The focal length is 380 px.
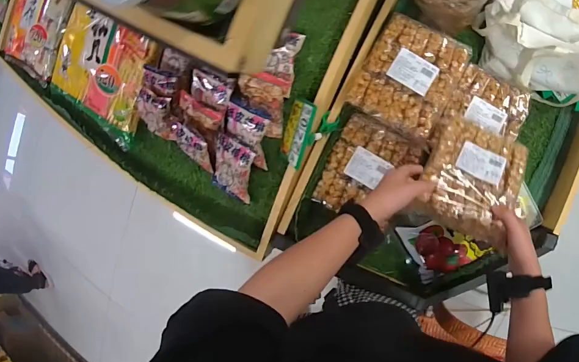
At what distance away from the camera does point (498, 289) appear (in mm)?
499

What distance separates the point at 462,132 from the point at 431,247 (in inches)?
9.40

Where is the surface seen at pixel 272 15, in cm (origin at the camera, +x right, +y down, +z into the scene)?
(-2.0, -14.2, 30.8)

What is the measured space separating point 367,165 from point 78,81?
749mm

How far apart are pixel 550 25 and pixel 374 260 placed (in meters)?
0.603

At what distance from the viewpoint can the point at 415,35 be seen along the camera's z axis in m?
0.616

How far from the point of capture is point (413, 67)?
0.623 meters

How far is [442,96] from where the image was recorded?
62.5 centimetres

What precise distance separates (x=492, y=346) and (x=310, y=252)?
55.0cm

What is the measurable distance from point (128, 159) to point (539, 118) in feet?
3.069

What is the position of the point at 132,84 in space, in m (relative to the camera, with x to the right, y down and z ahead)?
(-0.368, -0.195, 0.787)

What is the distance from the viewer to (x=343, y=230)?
1.462 feet

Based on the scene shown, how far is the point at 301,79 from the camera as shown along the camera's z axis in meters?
0.693

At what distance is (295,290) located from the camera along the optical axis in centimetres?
35.9

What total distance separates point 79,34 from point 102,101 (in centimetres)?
19.8

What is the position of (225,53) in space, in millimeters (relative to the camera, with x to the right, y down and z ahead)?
(-55, -100, 290)

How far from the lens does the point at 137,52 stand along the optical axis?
76.9 centimetres

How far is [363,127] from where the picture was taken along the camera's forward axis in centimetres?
71.4
